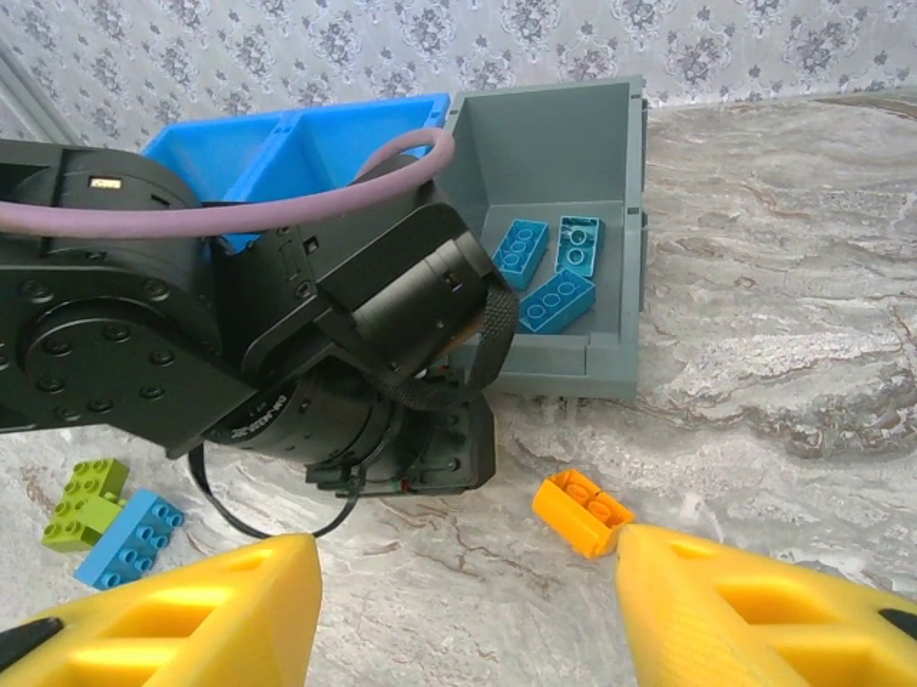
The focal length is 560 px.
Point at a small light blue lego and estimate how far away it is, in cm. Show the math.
Position in the image: (129, 547)
Opposite edges: (107, 529), (154, 563)
Apparent span = √((154 - 107)² + (563 - 529)²) = 58 px
Physical span ≈ 3.7 cm
Distance = focal length × physical span / apparent span = 560 × 3.7 / 58 = 35.7 cm
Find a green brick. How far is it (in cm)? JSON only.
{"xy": [93, 478], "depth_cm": 40.7}
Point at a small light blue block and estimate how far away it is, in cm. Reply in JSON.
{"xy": [523, 246], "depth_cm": 47.2}
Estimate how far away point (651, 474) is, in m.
0.351
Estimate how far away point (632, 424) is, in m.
0.375
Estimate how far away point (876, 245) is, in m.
0.430
